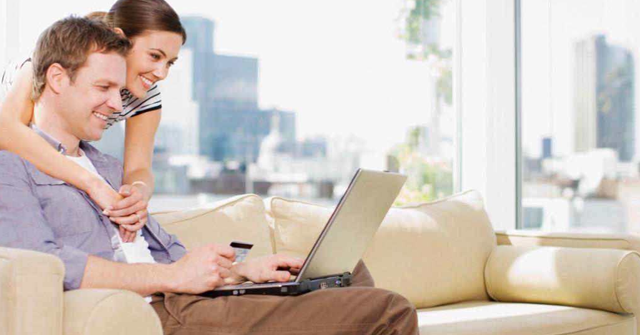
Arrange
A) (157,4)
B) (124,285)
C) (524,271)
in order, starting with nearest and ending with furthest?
(124,285), (157,4), (524,271)

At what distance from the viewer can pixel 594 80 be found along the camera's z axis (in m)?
4.04

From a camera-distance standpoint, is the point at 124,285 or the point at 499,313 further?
the point at 499,313

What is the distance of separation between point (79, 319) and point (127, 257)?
0.43m

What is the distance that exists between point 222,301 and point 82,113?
0.55 meters

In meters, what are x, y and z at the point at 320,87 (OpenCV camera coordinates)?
(0.00, -0.42, 3.88)

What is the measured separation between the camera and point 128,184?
186 centimetres

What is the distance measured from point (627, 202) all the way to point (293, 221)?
2301 mm

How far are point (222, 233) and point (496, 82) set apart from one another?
2117mm

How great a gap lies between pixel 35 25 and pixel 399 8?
1971mm

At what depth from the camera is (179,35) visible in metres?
2.01

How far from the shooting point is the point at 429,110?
4091 mm

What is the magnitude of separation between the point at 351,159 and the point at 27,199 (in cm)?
261

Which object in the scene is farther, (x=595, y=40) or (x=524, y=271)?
(x=595, y=40)

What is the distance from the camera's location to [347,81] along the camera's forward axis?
3953 mm

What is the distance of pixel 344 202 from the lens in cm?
159

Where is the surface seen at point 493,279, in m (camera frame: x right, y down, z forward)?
(0.69, 0.44, 2.89)

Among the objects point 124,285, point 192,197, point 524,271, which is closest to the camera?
point 124,285

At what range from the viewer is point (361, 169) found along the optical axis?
5.23 feet

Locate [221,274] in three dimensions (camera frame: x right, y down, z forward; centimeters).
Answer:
(-22, 24, 163)

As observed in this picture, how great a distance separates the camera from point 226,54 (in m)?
3.66

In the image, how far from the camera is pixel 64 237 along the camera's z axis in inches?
64.4

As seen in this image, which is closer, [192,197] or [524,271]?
[524,271]
